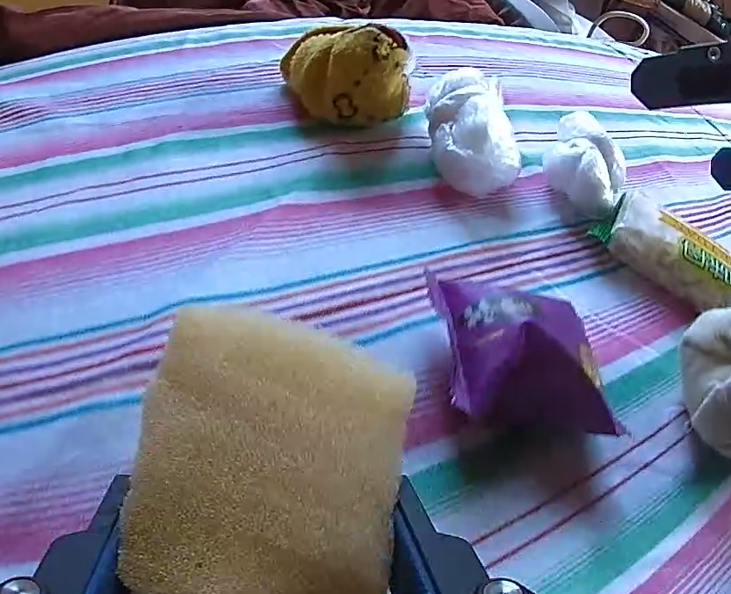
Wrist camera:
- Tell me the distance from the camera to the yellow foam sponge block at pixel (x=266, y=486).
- Around 3.8 inches.
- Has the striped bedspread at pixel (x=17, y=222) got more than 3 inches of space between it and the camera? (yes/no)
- yes
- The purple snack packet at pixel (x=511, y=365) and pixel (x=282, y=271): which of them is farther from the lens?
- It's pixel (x=282, y=271).
